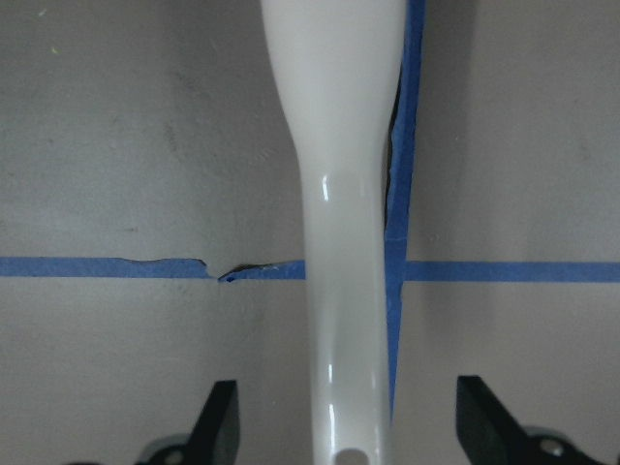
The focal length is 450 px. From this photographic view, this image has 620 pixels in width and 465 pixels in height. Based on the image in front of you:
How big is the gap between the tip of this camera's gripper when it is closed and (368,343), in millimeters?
36

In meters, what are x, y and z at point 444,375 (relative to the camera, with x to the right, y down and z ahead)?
(0.065, 0.069, 0.220)

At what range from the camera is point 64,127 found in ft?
0.590

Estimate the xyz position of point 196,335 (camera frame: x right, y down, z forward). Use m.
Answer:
(-0.055, 0.049, 0.216)

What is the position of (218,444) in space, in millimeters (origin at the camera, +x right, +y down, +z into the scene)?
(-25, 56, 120)

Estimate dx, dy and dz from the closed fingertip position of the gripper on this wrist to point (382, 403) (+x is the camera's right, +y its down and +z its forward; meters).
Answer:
(0.010, -0.005, -0.022)

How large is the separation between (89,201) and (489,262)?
0.572ft

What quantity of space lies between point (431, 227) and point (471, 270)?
0.028 m

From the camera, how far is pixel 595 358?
21.4 cm

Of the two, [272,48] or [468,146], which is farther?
[468,146]

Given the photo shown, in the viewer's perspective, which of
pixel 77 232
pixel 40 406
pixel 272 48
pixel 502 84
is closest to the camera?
pixel 272 48

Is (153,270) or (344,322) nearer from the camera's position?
(344,322)

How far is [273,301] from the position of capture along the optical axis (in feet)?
0.681

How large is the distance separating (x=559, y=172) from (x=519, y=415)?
0.127 metres

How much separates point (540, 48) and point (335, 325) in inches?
4.92

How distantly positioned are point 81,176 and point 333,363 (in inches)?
5.18

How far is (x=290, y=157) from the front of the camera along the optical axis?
7.16 inches

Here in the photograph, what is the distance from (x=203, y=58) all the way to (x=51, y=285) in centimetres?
12.6

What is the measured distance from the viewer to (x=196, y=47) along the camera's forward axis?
0.167 metres

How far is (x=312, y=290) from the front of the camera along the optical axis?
137 millimetres

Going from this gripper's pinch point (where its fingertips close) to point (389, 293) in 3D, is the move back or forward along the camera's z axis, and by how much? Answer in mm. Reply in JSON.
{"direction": "forward", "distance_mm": 43}

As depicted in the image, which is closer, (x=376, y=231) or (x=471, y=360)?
(x=376, y=231)

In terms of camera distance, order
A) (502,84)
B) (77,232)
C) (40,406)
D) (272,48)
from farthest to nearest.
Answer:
(40,406)
(77,232)
(502,84)
(272,48)

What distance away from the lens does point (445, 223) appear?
0.190 m

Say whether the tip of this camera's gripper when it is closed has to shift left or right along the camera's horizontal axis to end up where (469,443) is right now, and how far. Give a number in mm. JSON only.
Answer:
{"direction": "right", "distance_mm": 37}

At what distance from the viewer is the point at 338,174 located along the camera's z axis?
12.9cm

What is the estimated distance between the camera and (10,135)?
18.2cm
